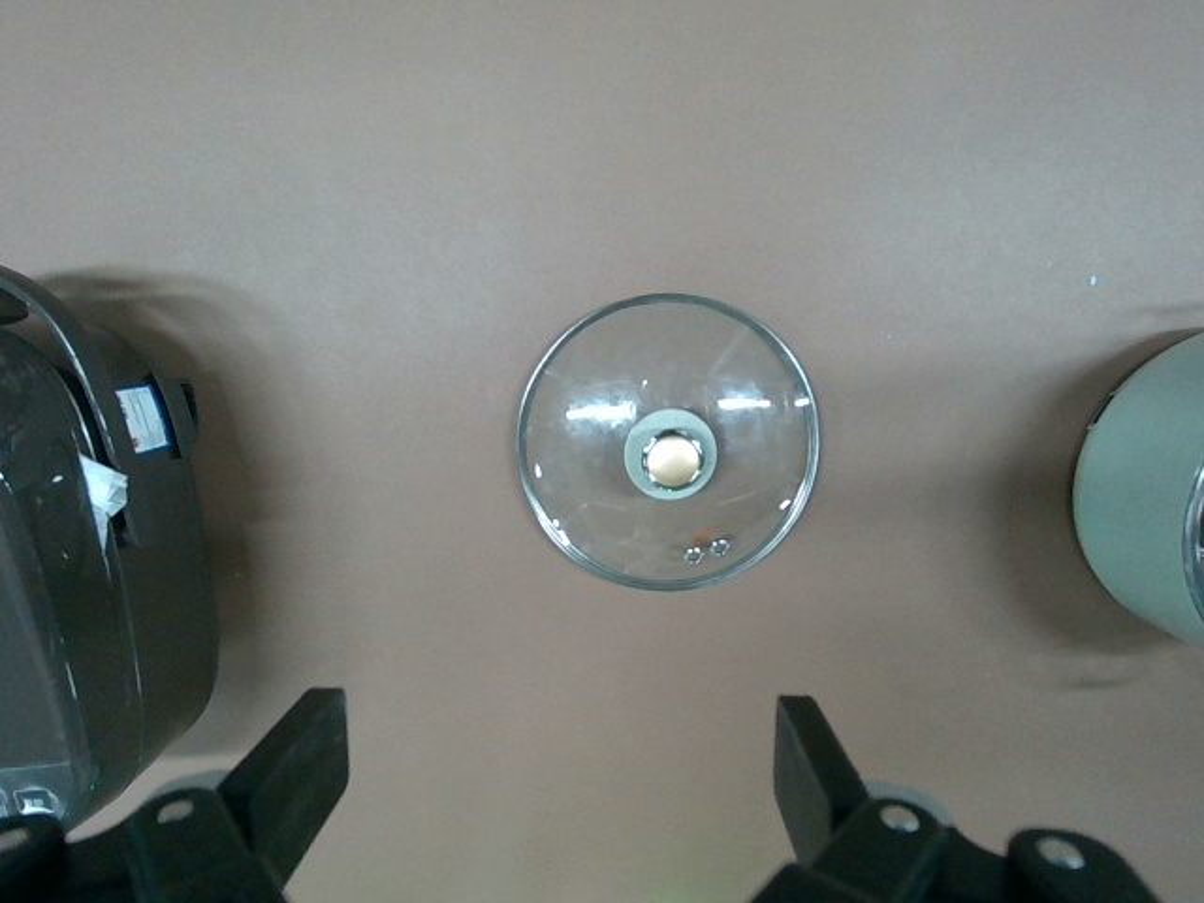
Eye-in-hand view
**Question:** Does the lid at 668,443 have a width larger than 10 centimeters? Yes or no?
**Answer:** yes

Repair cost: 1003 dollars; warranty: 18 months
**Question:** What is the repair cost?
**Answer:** 1003 dollars

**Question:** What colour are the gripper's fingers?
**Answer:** Black

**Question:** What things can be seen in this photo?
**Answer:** A round clear lid with a knob, a dark glossy appliance, part of a rounded green object, and two black gripper fingers.

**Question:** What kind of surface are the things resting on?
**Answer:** A plain brownish-beige surface

